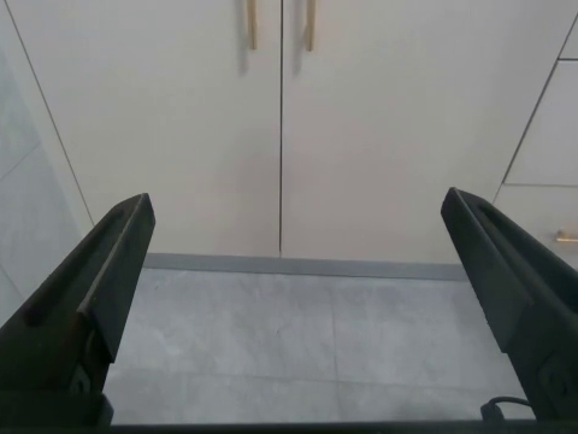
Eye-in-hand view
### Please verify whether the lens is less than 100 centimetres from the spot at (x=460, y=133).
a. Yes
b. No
a.

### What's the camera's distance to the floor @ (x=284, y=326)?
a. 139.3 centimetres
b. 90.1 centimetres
b.

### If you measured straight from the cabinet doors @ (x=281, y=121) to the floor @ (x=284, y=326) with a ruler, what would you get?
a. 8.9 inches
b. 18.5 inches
b.

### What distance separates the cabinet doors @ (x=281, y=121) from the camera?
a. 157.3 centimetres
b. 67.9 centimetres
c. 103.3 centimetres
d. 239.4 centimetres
b.

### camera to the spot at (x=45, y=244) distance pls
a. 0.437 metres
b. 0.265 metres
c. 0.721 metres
c.

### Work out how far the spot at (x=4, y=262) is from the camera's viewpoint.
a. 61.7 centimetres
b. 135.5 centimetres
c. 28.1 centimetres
a.

